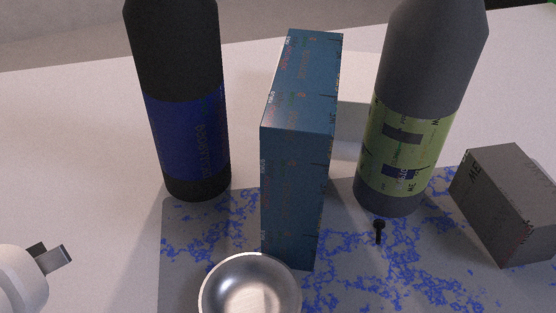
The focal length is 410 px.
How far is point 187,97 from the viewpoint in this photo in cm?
40.7

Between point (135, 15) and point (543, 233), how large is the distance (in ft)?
1.462

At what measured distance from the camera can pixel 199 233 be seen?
1.583 feet

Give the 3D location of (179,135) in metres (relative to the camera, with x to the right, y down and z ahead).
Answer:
(-0.106, -0.022, 0.439)

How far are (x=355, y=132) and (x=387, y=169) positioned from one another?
0.148m

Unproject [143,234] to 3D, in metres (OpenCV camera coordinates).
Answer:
(-0.158, 0.091, 0.481)

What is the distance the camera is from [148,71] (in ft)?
1.277

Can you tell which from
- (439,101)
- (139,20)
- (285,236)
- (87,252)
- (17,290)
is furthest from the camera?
(87,252)

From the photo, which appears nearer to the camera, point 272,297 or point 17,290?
point 17,290

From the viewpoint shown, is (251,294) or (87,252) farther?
(87,252)

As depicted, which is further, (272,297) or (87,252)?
(87,252)

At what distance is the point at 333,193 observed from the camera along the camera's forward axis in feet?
1.744

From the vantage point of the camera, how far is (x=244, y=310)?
0.412 meters

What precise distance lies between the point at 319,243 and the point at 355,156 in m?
0.160

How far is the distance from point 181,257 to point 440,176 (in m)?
0.354

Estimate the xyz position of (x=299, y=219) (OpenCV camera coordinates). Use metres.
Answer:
(0.020, 0.060, 0.388)

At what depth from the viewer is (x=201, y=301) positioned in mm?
397

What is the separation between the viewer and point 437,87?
0.371 metres

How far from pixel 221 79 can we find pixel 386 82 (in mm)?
169

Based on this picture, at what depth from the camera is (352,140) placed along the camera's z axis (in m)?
0.604

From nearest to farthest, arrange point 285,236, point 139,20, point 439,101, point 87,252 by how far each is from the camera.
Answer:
point 139,20 → point 439,101 → point 285,236 → point 87,252

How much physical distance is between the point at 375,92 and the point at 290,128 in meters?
0.150

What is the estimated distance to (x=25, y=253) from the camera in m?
0.236
